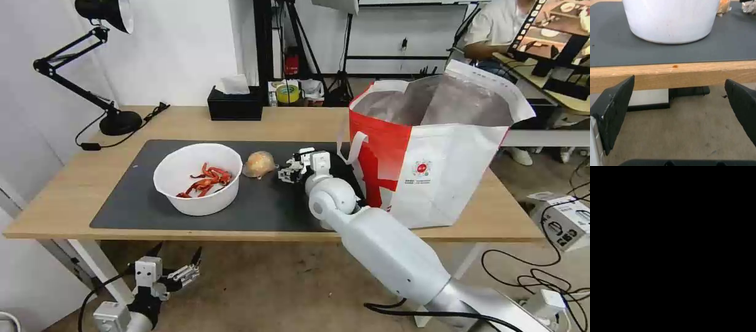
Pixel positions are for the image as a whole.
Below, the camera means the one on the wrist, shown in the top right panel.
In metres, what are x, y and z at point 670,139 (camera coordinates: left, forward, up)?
(0.017, 0.933, -0.335)

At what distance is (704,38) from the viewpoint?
23.0 centimetres

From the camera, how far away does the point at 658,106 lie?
1118mm

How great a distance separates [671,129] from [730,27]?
32.47 inches

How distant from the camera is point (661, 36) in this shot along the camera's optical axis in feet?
0.641

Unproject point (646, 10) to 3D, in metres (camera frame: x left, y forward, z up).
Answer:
(0.041, 0.176, 0.082)

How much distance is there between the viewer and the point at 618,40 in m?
0.216

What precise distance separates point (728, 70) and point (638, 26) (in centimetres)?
15.6

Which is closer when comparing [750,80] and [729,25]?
[750,80]

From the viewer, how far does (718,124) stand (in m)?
1.023

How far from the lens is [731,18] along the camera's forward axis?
326 millimetres

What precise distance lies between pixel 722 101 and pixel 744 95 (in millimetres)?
1192

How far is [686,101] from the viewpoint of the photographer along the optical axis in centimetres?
119.3

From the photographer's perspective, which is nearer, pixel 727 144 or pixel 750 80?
pixel 750 80

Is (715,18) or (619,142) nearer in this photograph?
(715,18)

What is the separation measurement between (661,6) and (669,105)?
997 millimetres

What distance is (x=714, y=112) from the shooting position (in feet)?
3.633

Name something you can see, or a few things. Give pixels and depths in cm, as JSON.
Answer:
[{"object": "bowl", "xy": [670, 19], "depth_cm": 17.7}]
